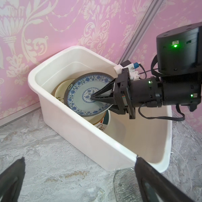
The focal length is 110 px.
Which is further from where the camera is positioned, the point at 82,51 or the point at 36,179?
the point at 82,51

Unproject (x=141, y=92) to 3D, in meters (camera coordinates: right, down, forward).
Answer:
(0.077, -0.016, 0.248)

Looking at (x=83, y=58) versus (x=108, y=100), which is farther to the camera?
(x=83, y=58)

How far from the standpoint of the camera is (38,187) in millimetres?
261

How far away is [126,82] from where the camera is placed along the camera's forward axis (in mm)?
236

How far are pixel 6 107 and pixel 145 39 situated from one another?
0.696 meters

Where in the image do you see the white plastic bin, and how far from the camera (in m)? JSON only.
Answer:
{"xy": [85, 139], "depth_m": 0.273}

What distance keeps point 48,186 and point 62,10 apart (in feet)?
1.348

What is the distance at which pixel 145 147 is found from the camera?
31.4 centimetres

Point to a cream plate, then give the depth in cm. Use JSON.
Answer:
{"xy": [62, 87], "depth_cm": 37.3}

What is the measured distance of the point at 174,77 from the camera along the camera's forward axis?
231mm

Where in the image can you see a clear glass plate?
(123, 185)

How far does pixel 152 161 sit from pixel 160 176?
182 millimetres

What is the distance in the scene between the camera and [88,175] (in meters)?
0.325

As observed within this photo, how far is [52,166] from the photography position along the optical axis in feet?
0.985

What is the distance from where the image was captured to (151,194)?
0.285 feet

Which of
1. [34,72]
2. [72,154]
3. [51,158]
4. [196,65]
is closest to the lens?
[196,65]

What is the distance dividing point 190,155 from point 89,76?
1.589ft

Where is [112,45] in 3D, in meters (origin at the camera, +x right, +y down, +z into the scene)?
(0.046, -0.242, 0.544)

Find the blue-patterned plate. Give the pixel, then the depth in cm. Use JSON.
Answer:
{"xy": [82, 97], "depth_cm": 32.8}

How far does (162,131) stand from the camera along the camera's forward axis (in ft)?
0.962
